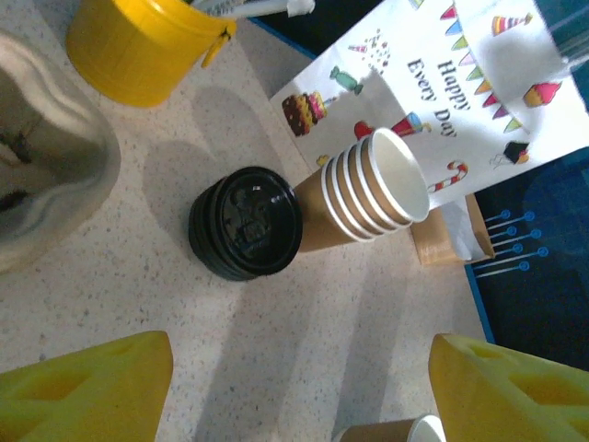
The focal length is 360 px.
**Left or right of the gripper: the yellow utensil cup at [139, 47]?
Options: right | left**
left

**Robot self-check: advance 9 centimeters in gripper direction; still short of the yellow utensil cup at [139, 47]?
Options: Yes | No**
Yes

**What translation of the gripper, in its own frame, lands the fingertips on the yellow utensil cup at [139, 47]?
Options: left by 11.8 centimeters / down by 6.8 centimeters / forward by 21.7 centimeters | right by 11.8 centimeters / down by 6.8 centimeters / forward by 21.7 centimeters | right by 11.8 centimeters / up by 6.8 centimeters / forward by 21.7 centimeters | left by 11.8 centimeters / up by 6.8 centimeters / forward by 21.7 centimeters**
left by 11.8 centimeters / up by 6.8 centimeters / forward by 21.7 centimeters

